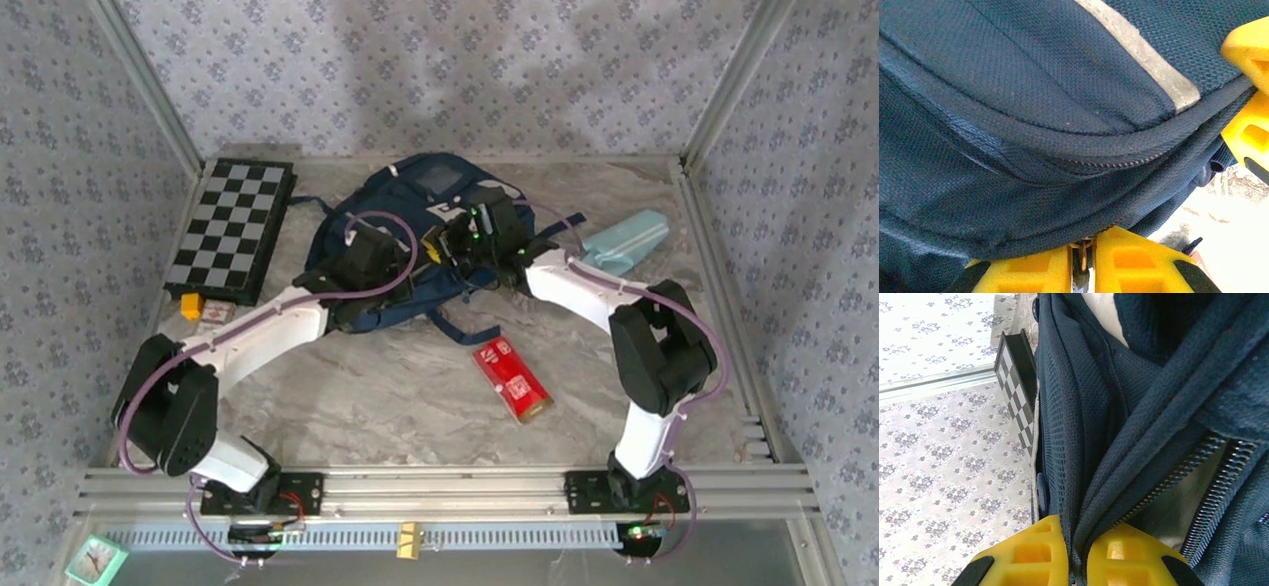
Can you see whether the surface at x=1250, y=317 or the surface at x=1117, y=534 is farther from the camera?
My answer is the surface at x=1117, y=534.
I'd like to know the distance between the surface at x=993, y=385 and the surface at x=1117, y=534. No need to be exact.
Somewhere around 70 cm.
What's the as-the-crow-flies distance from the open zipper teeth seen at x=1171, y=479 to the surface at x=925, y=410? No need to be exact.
My estimate is 69 cm.
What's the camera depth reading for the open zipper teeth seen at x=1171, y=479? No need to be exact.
That's 7 cm.
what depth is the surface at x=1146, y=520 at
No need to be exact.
The camera is 10 cm from the surface at x=1146, y=520.
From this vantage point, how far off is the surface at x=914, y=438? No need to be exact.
Looks like 59 cm.
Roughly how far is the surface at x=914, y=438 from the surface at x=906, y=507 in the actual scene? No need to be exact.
~17 cm
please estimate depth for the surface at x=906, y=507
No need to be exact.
I'd say 55 cm.
